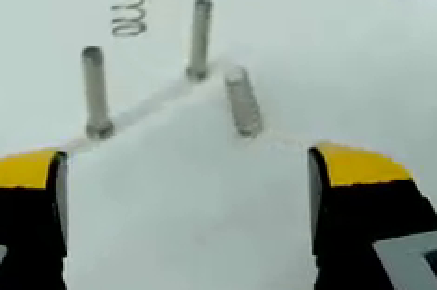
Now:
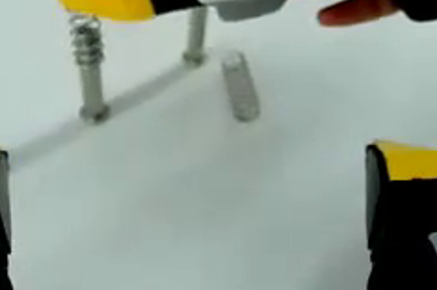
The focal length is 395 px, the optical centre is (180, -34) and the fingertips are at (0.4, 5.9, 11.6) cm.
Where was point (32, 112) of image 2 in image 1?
[39, 131]
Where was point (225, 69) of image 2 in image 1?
[228, 84]
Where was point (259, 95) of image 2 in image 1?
[262, 110]
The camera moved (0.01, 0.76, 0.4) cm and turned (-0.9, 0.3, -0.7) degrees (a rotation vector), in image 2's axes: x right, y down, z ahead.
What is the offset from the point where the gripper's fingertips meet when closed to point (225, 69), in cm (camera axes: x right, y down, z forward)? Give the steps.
Match in image 1: (228, 84)
Lens distortion: small
Corrected for the turn = (228, 84) rotated by (0.9, -0.3, 0.7) degrees = (224, 78)
Disparity in y = 78 - 69 = 9 px, too small to triangulate
Depth by eye: about 24.9 cm
Right of the camera: about 3.0 cm
Down from the camera: about 6.7 cm
Offset = (right, down, depth) - fingertips = (3.0, 6.7, 24.9) - (0.4, 5.9, 11.6) = (2.6, 0.8, 13.3) cm
Between the fingers? no
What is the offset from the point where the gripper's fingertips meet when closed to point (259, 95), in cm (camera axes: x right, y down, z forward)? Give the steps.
Match in image 1: (262, 110)
Lens distortion: too large to triangulate
Depth by eye: about 23.8 cm
Right of the camera: about 5.0 cm
Down from the camera: about 8.2 cm
Offset = (right, down, depth) - fingertips = (5.0, 8.2, 23.8) - (0.4, 5.9, 11.6) = (4.6, 2.3, 12.2) cm
Between the fingers? no
